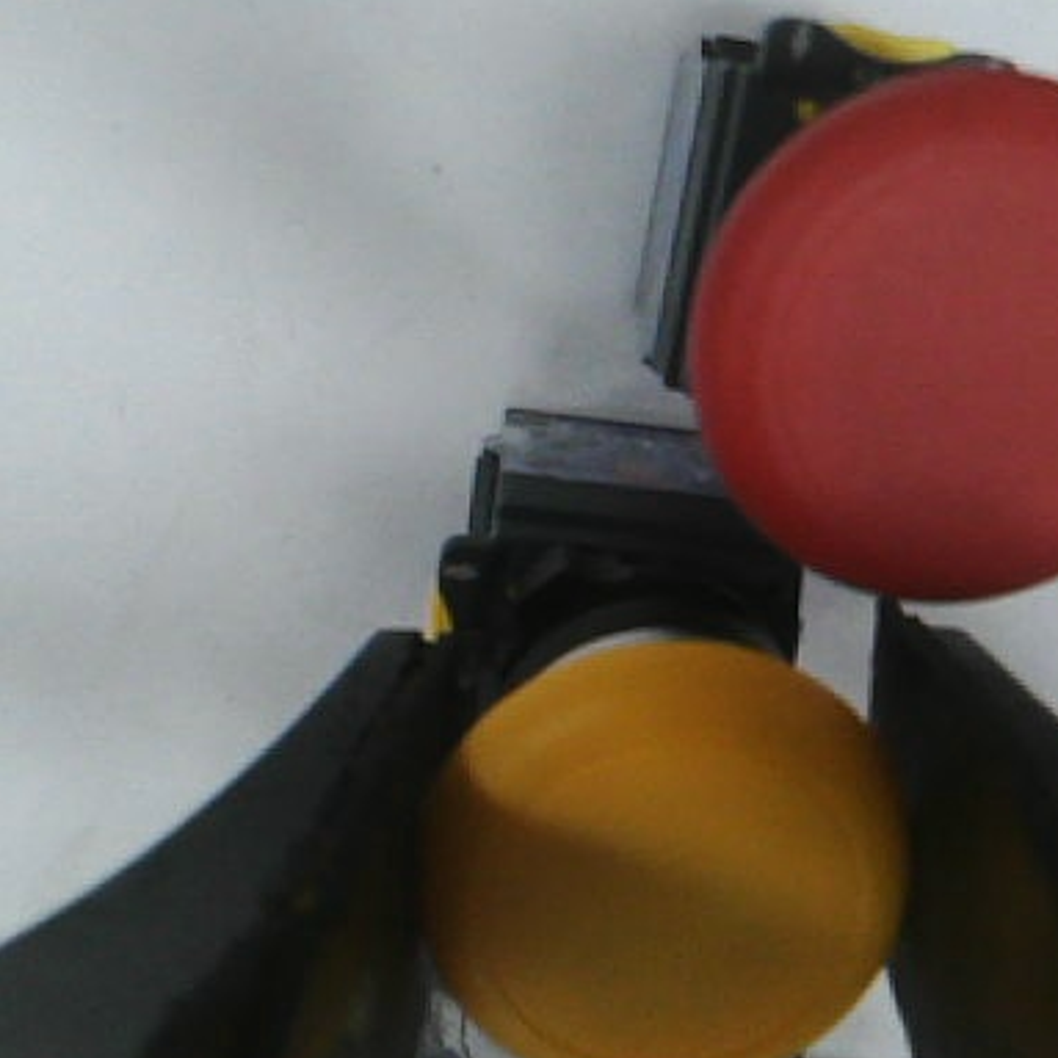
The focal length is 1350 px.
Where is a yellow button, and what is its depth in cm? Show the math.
Position in the image: (667, 857)
Opposite edges: (426, 868), (904, 868)
Size in pixels = 904 - 426 = 478 px
Physical size ≈ 3.8 cm
Depth = focal length · physical size / size in pixels = 1350 · 3.8 / 478 = 10.7 cm
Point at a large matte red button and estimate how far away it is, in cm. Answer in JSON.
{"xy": [962, 321], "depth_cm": 9.4}
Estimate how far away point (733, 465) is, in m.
0.10
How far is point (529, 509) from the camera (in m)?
0.14
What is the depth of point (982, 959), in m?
0.10
